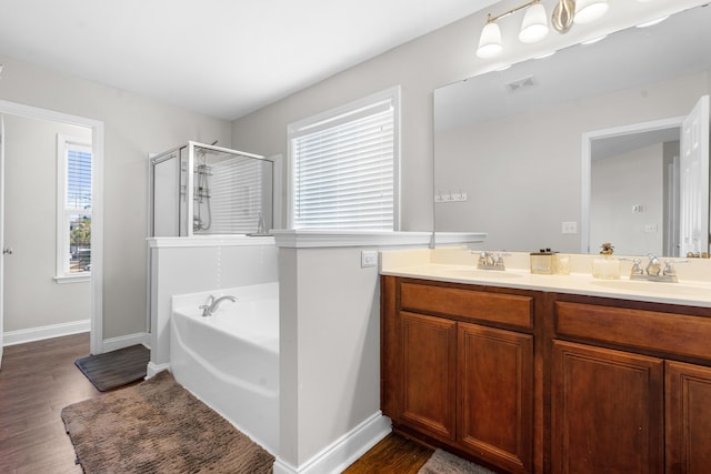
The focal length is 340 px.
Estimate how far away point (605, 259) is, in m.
1.613
